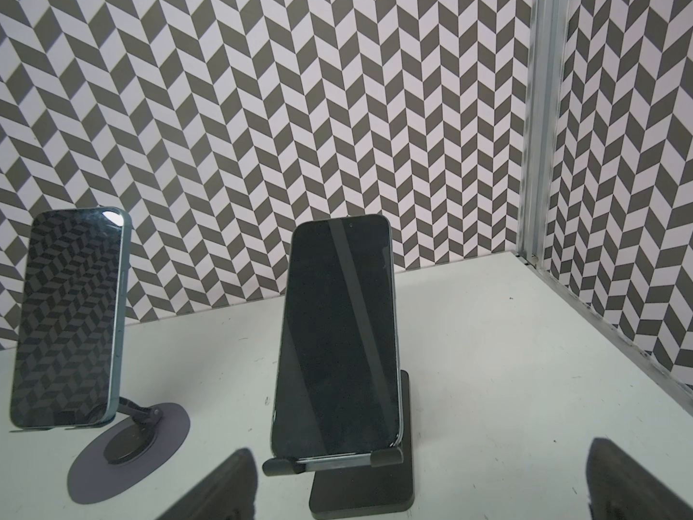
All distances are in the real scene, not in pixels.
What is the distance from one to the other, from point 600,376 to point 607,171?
0.766 ft

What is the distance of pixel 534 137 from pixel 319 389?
0.440m

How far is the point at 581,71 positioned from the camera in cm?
35.8

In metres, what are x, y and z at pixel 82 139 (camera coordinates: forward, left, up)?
(0.456, 0.295, 0.127)

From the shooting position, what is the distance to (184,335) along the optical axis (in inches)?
17.54

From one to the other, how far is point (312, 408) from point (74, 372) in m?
0.188

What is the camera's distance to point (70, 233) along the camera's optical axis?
0.945 feet

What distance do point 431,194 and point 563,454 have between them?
35.8 centimetres

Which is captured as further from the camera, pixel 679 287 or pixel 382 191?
pixel 382 191

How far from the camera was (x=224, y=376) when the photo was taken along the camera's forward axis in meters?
0.357

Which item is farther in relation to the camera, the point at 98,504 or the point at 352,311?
the point at 98,504

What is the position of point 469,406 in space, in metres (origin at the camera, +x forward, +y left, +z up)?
(0.249, -0.104, -0.115)

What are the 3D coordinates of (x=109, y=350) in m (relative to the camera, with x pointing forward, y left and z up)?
(0.262, 0.162, -0.062)

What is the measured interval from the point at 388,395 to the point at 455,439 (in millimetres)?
101

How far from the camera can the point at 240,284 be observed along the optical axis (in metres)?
0.528

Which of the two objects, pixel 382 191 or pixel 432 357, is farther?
pixel 382 191

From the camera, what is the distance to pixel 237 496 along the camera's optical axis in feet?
0.280

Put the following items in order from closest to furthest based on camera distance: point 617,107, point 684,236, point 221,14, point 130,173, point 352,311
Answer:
point 352,311
point 684,236
point 617,107
point 221,14
point 130,173

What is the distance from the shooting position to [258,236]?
1.640 ft

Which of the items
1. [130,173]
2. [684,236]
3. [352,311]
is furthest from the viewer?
[130,173]

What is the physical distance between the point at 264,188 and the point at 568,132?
1.363 ft

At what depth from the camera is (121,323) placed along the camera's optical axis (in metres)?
0.270

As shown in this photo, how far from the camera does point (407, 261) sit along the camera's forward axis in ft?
1.688
